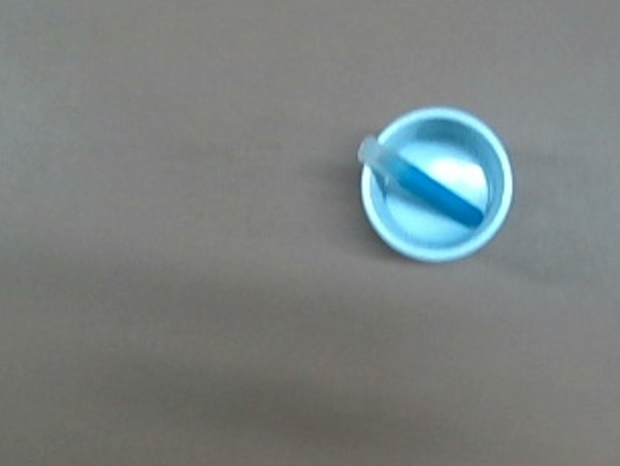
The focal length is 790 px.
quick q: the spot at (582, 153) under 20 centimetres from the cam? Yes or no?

no

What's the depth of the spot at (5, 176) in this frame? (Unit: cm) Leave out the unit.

62.6

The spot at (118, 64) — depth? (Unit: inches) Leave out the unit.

24.0

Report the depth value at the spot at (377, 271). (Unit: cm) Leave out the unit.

57.2

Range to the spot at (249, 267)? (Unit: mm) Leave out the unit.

590

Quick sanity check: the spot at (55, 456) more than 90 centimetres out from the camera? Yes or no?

no

